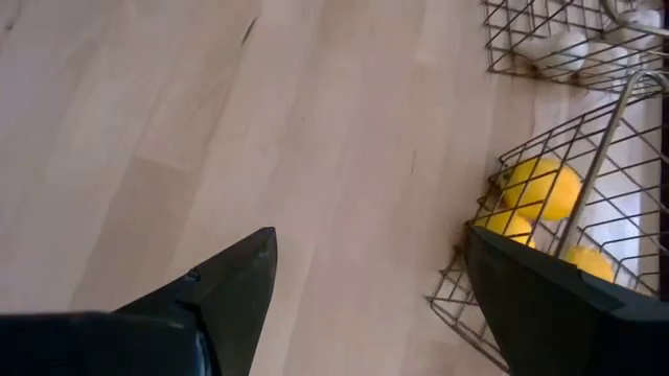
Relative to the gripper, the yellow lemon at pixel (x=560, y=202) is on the right.
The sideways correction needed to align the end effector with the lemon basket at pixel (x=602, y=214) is 10.8 inches to the right.
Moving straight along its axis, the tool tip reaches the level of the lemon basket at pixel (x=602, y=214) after 9.0 inches.
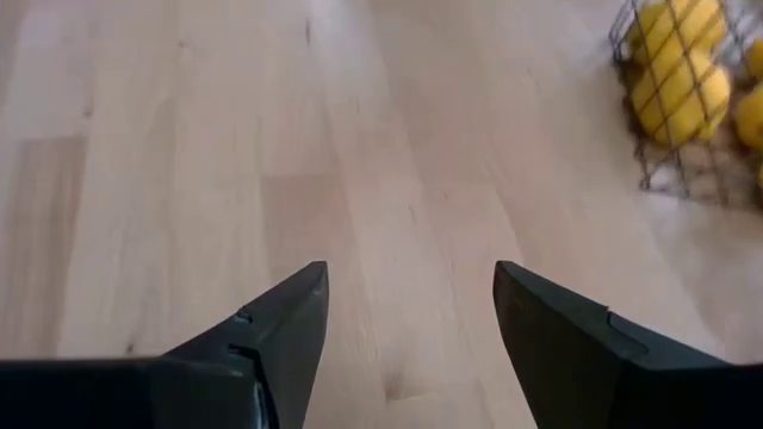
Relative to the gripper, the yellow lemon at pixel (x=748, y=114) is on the right.
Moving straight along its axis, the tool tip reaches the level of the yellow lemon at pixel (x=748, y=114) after 7.8 inches.
